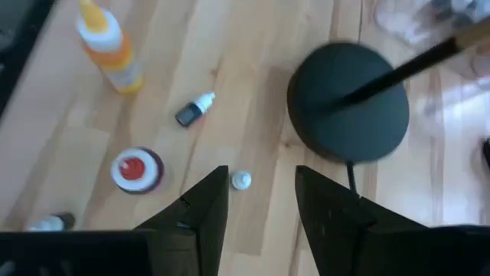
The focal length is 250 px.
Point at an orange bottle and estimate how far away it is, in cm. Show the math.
Pixel: (108, 46)
Opposite edges: (90, 57), (124, 34)
Span in pixels = √((124 - 90)² + (57 - 34)²) = 41 px
Real span ≈ 3.2 cm
Distance from the camera = focal length × real span / span in pixels = 250 × 3.2 / 41 = 19.5 cm
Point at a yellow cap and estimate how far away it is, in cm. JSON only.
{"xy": [93, 14], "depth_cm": 16.5}
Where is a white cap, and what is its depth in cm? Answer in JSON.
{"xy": [203, 102], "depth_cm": 26.5}
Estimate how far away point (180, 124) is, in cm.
27.0
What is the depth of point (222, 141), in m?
0.276
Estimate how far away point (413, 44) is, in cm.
36.7
